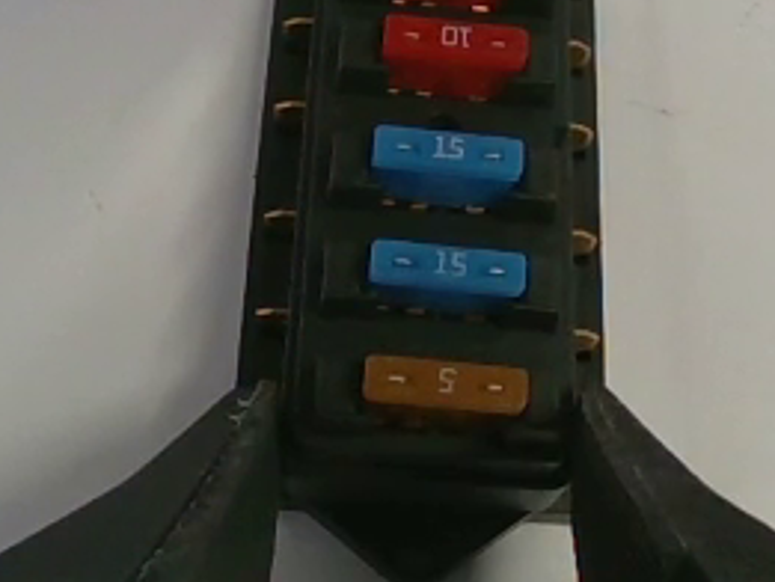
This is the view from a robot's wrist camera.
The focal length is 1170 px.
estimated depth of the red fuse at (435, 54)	0.150 m.
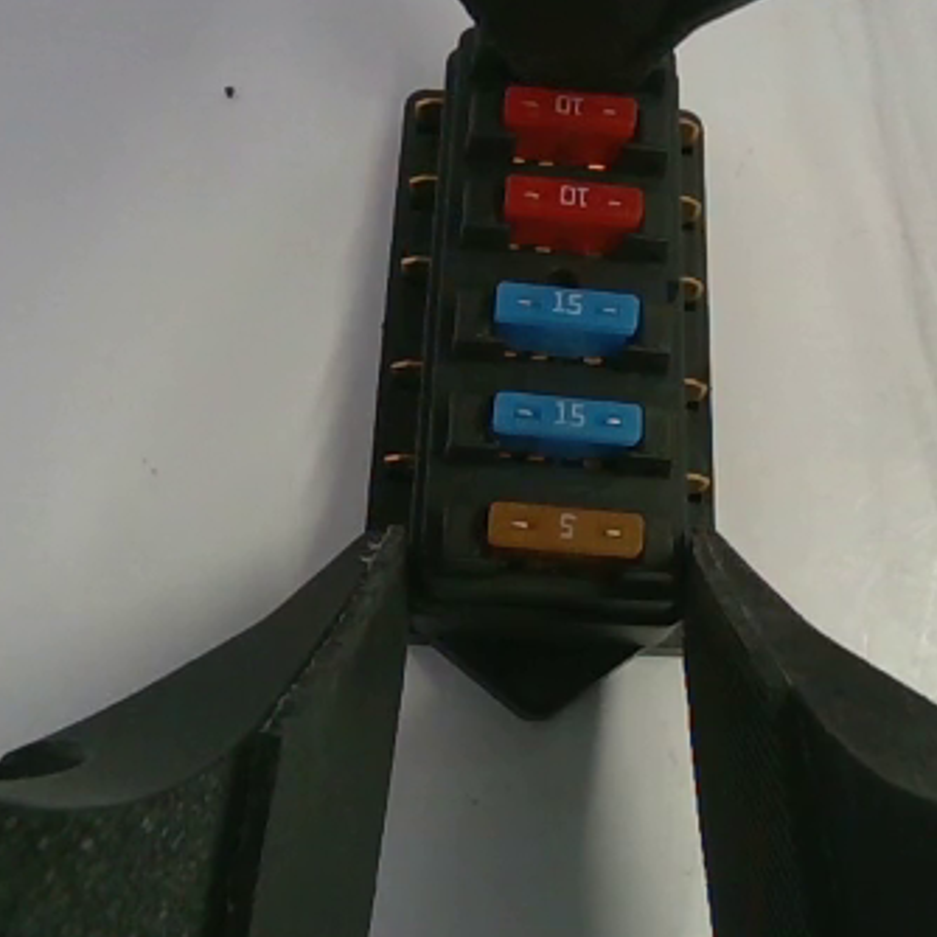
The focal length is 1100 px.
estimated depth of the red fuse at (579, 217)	0.151 m.
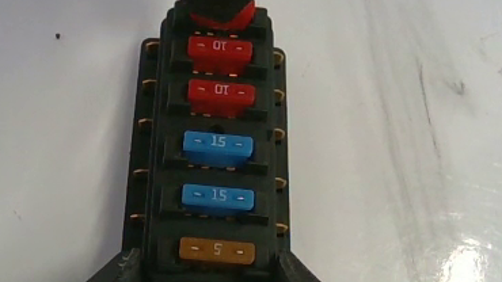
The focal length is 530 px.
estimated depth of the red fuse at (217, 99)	0.151 m.
